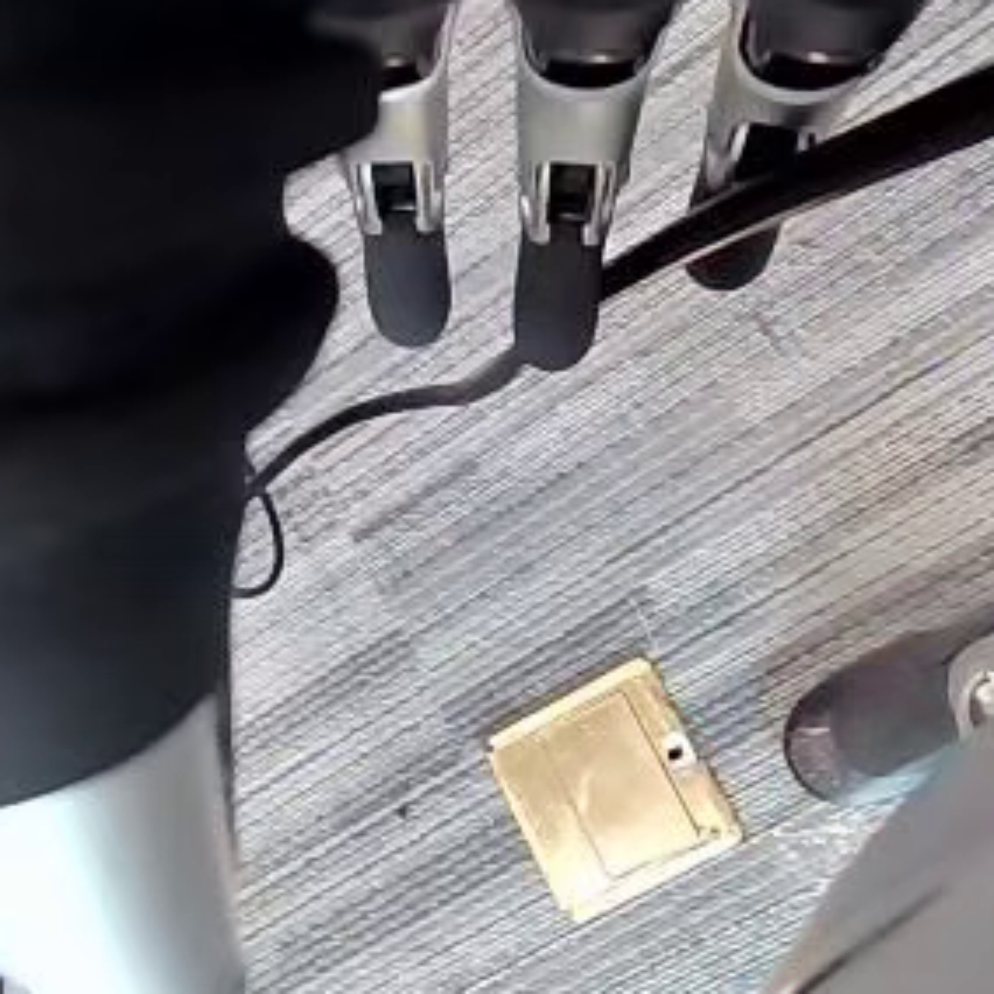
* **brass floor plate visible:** Y
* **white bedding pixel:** white bedding not found
